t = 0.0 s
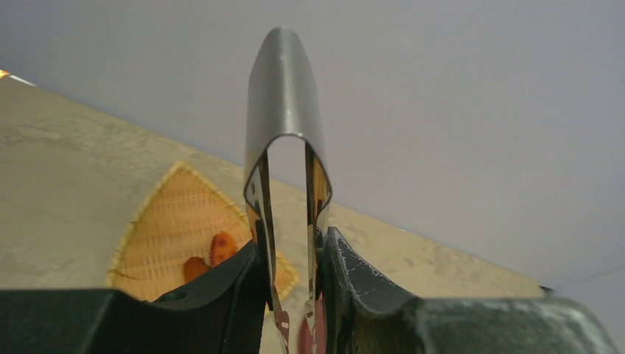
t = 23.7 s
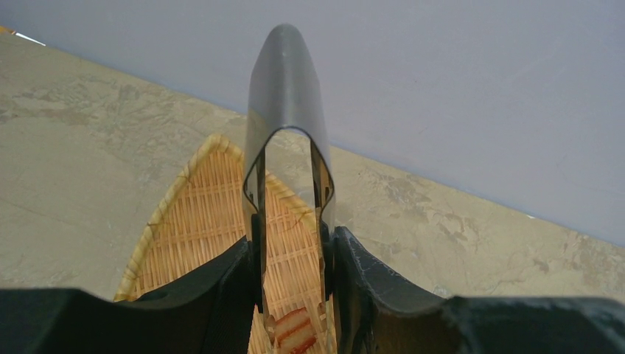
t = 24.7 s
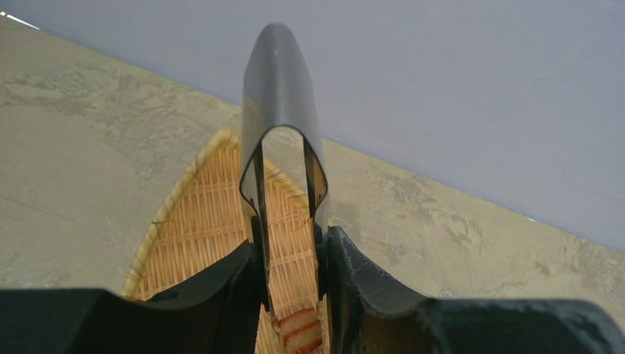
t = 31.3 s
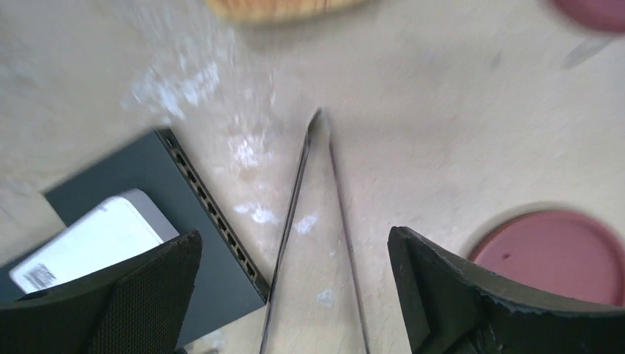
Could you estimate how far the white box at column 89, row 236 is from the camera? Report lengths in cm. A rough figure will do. 21 centimetres.
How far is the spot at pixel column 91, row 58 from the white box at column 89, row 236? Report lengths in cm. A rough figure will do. 13 centimetres.
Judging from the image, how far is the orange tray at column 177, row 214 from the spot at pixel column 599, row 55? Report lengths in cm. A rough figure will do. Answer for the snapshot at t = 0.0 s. 56 centimetres.
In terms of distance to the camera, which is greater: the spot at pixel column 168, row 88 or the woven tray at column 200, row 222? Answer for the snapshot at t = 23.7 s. The spot at pixel column 168, row 88.
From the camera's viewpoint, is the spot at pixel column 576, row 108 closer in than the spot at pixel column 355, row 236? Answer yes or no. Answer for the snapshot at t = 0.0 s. Yes.
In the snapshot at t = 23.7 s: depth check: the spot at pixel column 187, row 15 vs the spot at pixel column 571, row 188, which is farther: The spot at pixel column 571, row 188.
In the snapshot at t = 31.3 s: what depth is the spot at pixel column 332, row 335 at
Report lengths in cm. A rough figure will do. 28 centimetres.
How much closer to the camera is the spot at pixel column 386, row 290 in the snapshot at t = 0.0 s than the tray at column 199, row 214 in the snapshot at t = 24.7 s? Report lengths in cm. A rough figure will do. 21 centimetres.
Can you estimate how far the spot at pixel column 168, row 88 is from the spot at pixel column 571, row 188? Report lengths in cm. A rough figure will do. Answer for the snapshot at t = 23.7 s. 51 centimetres.
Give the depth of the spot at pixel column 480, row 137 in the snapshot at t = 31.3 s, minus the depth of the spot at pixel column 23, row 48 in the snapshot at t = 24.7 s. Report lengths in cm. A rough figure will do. -8 centimetres.
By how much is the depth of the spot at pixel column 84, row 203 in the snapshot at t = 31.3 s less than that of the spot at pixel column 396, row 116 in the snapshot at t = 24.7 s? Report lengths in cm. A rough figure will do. 12 centimetres.
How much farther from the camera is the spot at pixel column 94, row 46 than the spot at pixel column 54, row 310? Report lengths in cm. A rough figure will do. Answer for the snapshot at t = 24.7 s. 32 centimetres.
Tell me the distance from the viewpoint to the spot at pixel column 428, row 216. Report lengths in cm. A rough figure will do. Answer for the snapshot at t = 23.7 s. 40 centimetres.
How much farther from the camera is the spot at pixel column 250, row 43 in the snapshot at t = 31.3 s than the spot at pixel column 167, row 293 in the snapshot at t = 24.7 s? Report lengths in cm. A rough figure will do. 16 centimetres.
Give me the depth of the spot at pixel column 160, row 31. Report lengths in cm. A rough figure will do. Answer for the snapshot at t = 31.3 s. 23 centimetres.
